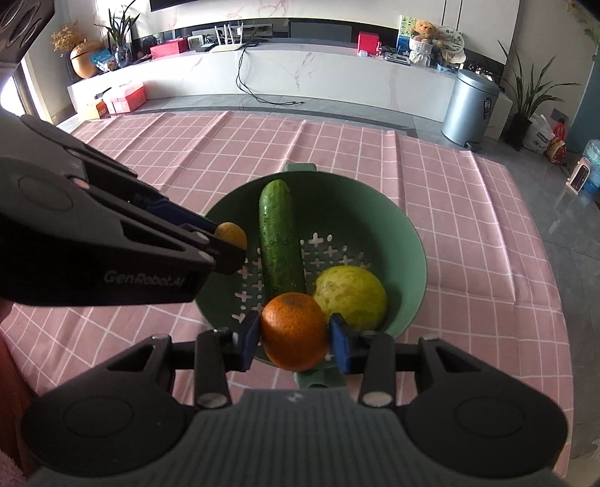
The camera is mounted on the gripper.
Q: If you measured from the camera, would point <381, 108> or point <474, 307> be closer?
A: point <474, 307>
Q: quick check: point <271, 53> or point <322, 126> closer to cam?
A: point <322, 126>
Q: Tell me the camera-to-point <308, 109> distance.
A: 139 centimetres
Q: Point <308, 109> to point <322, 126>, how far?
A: 105 centimetres
